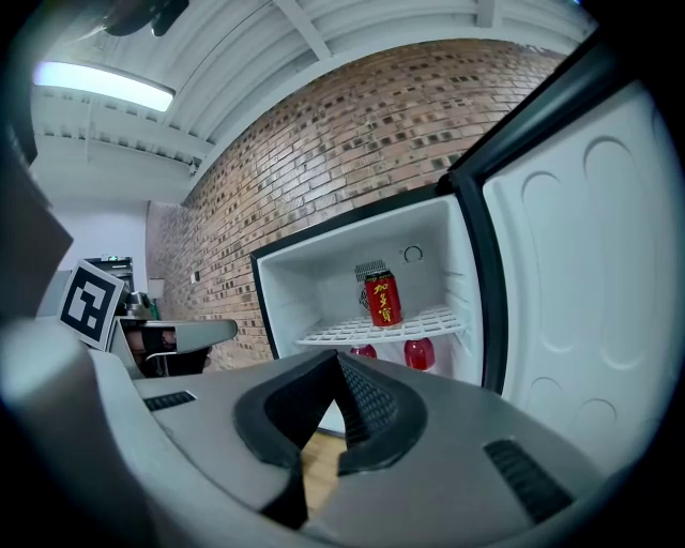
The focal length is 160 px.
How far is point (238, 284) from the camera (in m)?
1.001
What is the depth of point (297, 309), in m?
0.391
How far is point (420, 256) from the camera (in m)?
0.382
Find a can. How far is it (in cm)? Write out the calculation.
Location: (382, 299)
Edges: (368, 301), (398, 295)
Size in pixels = sqrt((398 - 368)^2 + (301 - 295)^2) = 31 px
Actual size ≈ 6.1 cm
Depth = focal length * actual size / size in pixels = 160 * 6.1 / 31 = 31.5 cm
